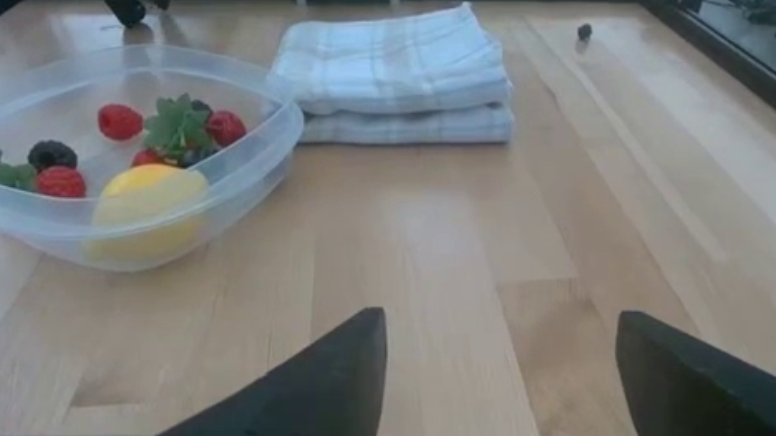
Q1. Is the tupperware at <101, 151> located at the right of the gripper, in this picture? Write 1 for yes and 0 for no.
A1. 0

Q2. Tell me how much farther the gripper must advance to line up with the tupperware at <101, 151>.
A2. about 10.0 in

